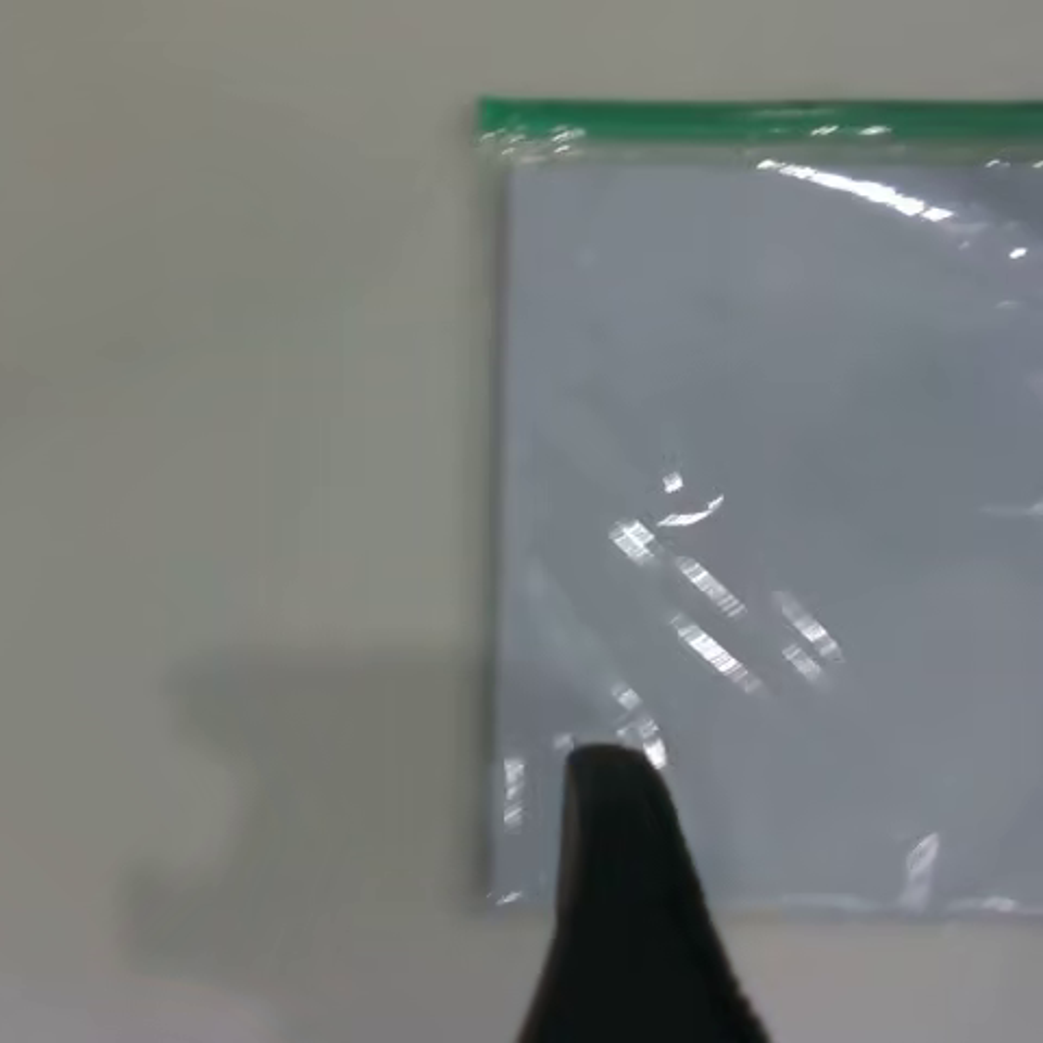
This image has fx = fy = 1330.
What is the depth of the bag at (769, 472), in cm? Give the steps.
True span ≈ 23.7 cm
Edge pixels: (769, 103), (769, 909)
Span in pixels = 909 - 103 = 806 px
Depth = focal length * true span / span in pixels = 1330 * 23.7 / 806 = 39.1 cm
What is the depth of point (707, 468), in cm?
39.2
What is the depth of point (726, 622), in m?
0.386
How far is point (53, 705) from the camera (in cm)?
38.8
